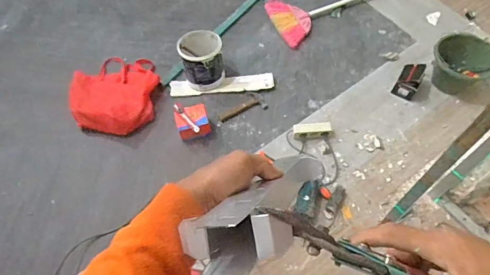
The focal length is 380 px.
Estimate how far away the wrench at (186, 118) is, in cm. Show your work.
Edges: (173, 104), (199, 131)
True span parallel to the image plane ~ 14.9 cm
Span in pixels = sqrt((199 - 173)**2 + (131 - 104)**2) = 37 px
Depth = focal length * true span / span in pixels = 380 * 14.9 / 37 = 153.0 cm
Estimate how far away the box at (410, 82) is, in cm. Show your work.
Edges: (424, 63), (405, 99)
True span parallel to the image plane ~ 17.7 cm
Span in pixels = sqrt((424 - 405)**2 + (99 - 63)**2) = 41 px
Depth = focal length * true span / span in pixels = 380 * 17.7 / 41 = 164.0 cm
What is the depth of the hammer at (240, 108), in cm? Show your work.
Edges: (219, 118), (267, 104)
True span parallel to the image plane ~ 21.6 cm
Span in pixels = sqrt((267 - 219)**2 + (118 - 104)**2) = 50 px
Depth = focal length * true span / span in pixels = 380 * 21.6 / 50 = 164.2 cm
